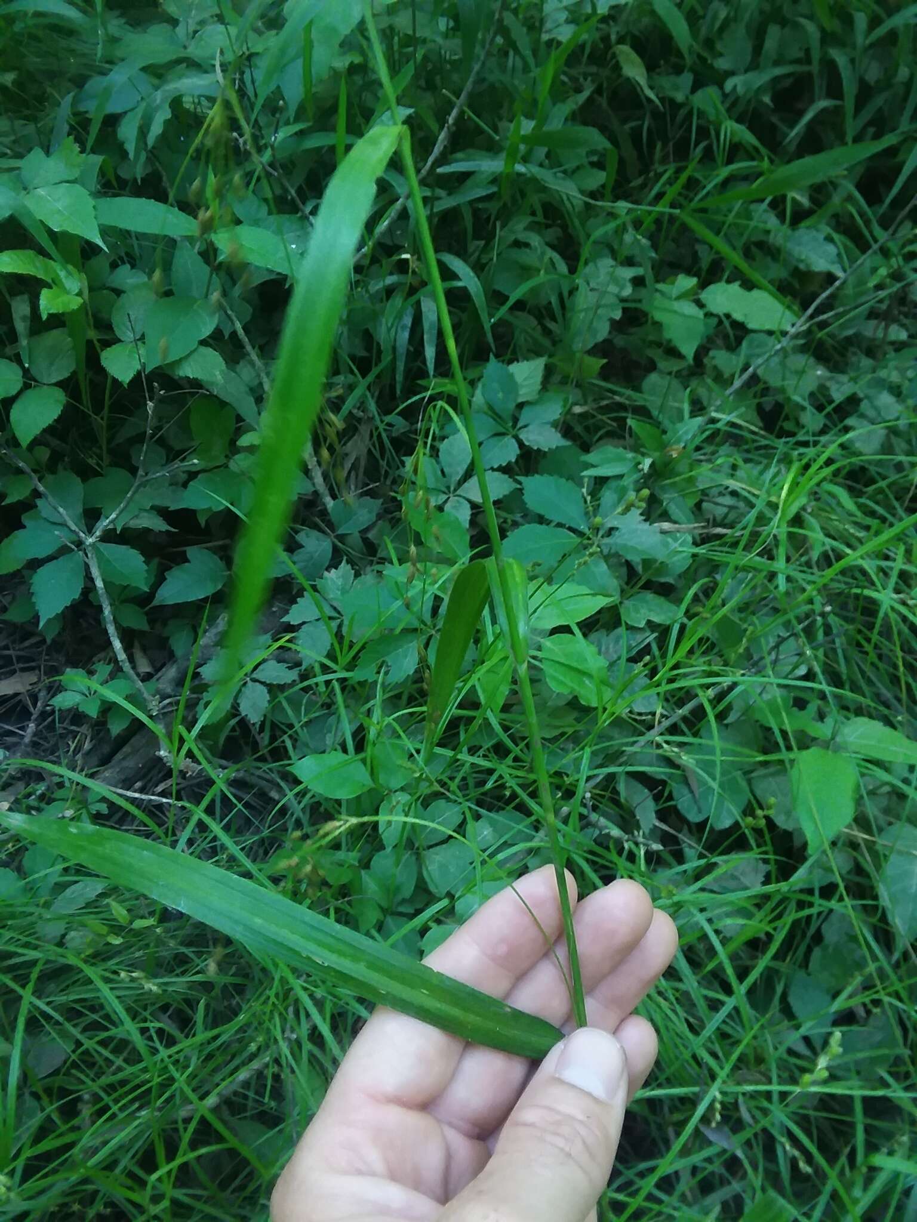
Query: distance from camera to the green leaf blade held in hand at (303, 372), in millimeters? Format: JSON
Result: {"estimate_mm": 302}
